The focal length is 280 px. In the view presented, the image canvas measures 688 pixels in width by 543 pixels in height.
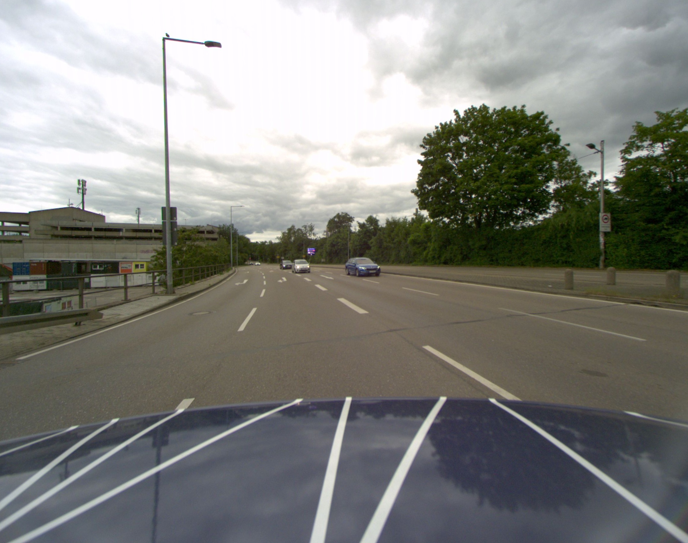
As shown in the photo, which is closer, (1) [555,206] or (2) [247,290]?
(2) [247,290]

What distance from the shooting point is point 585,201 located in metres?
21.2

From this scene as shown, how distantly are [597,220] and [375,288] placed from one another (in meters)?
16.6

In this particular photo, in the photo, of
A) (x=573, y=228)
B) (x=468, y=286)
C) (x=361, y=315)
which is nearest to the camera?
(x=361, y=315)

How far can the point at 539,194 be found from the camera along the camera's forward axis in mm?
21193

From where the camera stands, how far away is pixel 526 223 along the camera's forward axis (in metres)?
24.3

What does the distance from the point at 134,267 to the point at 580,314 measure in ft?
255

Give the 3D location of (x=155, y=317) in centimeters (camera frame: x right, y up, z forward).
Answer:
(-597, -143, 906)

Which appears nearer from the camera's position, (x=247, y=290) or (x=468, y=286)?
(x=468, y=286)

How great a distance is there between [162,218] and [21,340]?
715cm

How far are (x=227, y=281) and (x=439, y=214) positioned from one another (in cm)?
2002

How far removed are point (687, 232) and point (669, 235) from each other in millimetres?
746

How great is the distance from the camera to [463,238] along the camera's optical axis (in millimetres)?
31024

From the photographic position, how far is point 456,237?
115 feet

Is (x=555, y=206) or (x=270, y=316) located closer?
(x=270, y=316)

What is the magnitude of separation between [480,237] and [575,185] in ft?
29.9

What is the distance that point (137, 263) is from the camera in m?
64.1

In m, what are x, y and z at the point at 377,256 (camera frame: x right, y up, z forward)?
(5.95, 2.80, 48.88)

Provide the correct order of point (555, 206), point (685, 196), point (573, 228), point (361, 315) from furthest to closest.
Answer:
point (555, 206) → point (573, 228) → point (685, 196) → point (361, 315)

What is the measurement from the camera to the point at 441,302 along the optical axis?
9329 millimetres

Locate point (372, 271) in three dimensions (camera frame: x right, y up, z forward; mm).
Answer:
(2196, 56, 21366)

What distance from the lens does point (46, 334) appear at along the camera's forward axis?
6.09 meters

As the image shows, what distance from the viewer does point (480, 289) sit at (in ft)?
40.3
